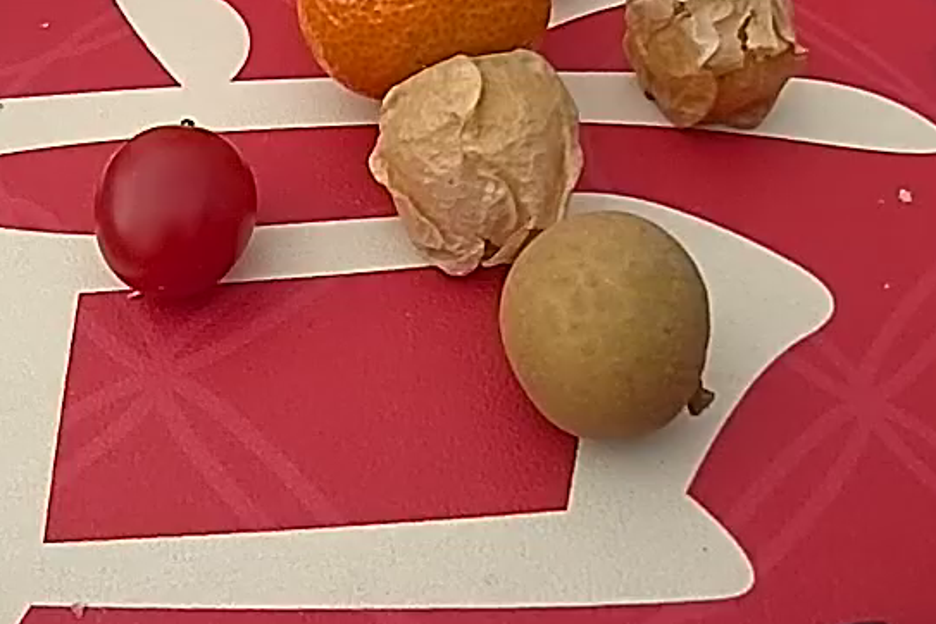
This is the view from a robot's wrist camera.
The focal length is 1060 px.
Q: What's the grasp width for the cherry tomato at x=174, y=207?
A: 2.2 cm
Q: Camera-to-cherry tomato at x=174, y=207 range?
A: 13.2 cm
